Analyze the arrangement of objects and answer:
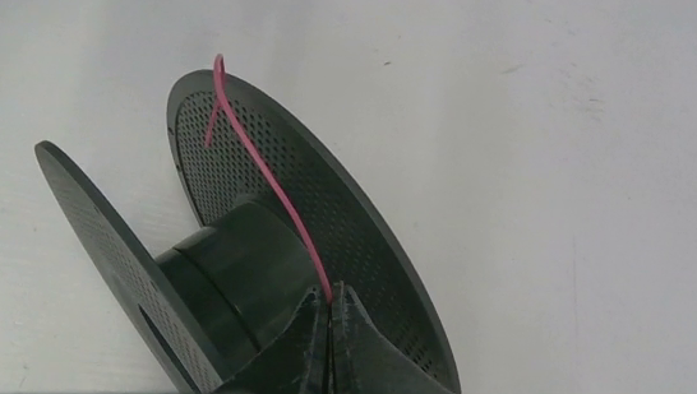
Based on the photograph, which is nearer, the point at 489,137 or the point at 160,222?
the point at 160,222

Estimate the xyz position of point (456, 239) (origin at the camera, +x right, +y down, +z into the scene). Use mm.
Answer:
(79, 31, 408)

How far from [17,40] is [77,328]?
0.190 metres

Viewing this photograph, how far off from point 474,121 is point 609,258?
157 millimetres

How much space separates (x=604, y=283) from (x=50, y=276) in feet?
1.306

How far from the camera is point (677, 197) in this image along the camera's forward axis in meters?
0.501

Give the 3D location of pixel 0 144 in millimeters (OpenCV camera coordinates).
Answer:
(-209, -31, 326)

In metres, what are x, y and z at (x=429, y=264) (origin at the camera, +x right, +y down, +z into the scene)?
(0.058, 0.049, 0.393)

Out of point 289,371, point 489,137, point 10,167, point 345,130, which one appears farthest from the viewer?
point 489,137

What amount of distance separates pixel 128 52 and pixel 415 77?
21.5 cm

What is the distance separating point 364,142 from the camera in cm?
41.1

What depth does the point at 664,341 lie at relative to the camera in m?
0.439

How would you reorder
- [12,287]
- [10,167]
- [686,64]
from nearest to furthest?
[12,287], [10,167], [686,64]

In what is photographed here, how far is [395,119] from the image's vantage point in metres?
0.428

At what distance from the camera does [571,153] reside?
476 millimetres

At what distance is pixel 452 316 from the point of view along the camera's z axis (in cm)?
38.4

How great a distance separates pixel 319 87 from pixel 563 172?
0.216 meters

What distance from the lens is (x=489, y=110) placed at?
46.2 centimetres

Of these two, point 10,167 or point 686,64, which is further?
point 686,64

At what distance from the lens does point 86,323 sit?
0.307m

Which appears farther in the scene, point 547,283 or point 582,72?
point 582,72

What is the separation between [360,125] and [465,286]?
14.1 cm

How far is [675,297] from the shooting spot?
459mm
